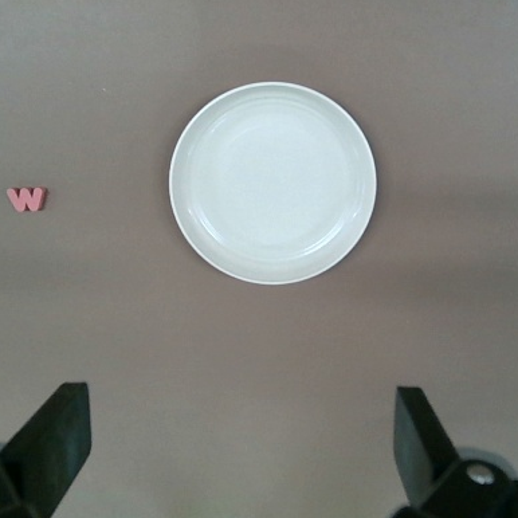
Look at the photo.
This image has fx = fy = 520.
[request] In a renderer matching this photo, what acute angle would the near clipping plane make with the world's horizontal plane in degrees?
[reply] 20
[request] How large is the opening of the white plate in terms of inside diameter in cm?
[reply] 18.8
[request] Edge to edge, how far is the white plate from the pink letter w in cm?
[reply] 13.1
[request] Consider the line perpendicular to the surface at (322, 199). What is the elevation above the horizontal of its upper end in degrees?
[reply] 87
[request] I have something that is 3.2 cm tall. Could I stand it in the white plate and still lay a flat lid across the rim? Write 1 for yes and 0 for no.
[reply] 0
